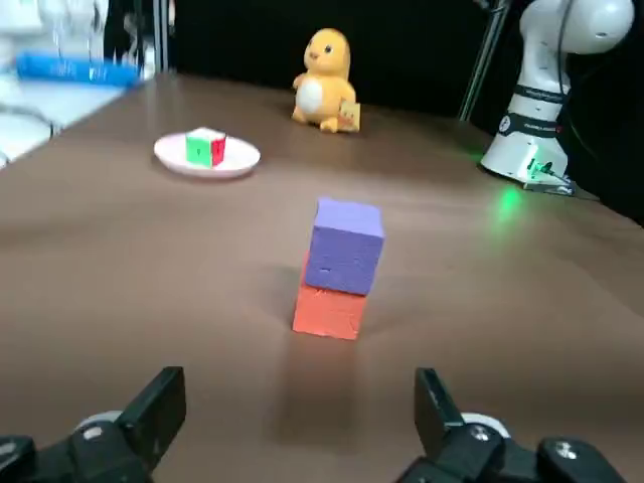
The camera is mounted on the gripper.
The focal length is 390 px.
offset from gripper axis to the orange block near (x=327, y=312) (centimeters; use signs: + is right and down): (1, 4)
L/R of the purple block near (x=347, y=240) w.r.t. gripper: right
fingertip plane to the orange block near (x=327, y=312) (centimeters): 21
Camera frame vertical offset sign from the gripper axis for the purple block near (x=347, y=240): up
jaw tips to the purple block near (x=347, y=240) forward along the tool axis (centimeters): 18
